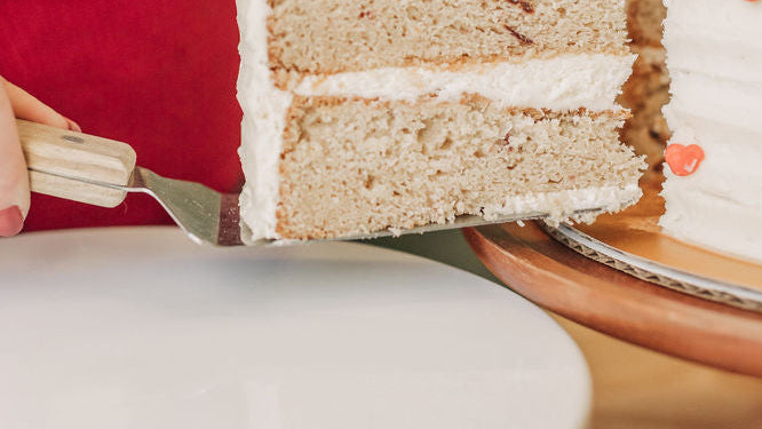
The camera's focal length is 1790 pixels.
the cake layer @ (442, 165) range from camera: 57.4 cm.
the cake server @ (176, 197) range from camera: 55.6 cm.
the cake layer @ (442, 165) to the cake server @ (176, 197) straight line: 8.6 cm.
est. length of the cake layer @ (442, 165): 11.4 cm.
